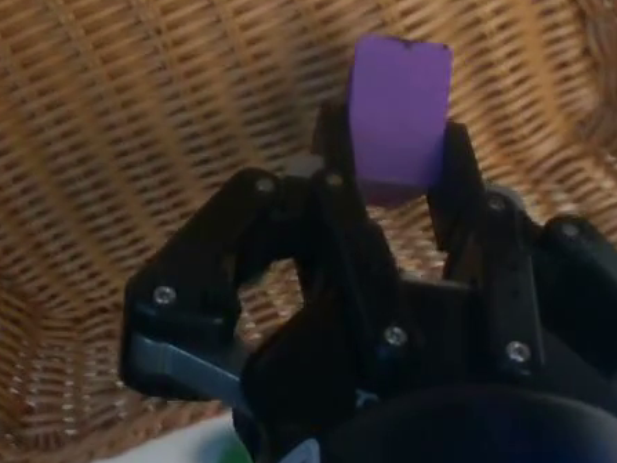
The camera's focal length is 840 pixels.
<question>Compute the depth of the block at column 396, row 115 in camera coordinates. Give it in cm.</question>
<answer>22.0 centimeters</answer>
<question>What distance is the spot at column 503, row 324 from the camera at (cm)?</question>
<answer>14.0 centimeters</answer>
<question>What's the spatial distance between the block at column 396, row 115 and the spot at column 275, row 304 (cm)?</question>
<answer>12.2 centimeters</answer>
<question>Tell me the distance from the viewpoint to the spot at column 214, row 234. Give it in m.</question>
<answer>0.175 meters</answer>
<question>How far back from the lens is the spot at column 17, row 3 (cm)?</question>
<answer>27.8 centimeters</answer>
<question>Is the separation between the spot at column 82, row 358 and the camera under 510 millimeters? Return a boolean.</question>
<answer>True</answer>
